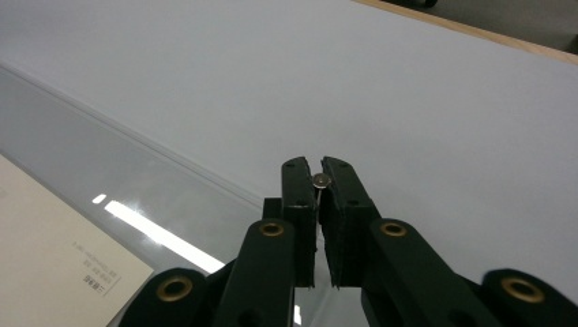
Does point (171, 68) lie farther from the camera than the paper @ (47, 262)? Yes
How far is point (492, 44) to the paper @ (47, 262)? No need to be exact. 34 cm
What's the depth to point (488, 121)? No need to be exact. 20 cm
Need depth of point (401, 42) from the camera. No need to be exact. 25 cm
Find the real distance, not the image one, between point (171, 68) and point (142, 34). No need to be exact. 6 cm
